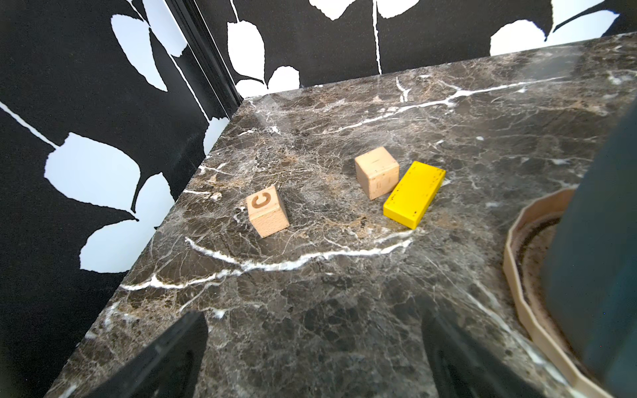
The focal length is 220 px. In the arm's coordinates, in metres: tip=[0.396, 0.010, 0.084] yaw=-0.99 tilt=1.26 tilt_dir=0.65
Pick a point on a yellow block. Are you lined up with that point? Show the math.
Yellow block: at (410, 199)
Where the gripper would land if lowered vertically: (337, 355)
Offset right in the picture: about 0.071 m
Offset up in the picture: about 0.096 m
Picture right, in the arm's axes = (cos(yaw), sin(yaw)) = (cos(-0.99), sin(-0.99)) = (0.549, -0.836)
Picture up, in the arm's axes = (-sin(yaw), cos(yaw)) = (0.836, 0.549)
Move = offset right * picture right + offset up * picture up = 0.071 * (0.549, -0.836) + 0.096 * (0.836, 0.549) = (0.119, -0.007) m
New position = tip + move = (0.396, 0.010) + (0.119, -0.007) = (0.515, 0.003) m
Distance to move = sqrt(0.119^2 + (-0.007)^2) = 0.119 m
Lined up (within 0.02 m)? 0.119 >= 0.02, so no
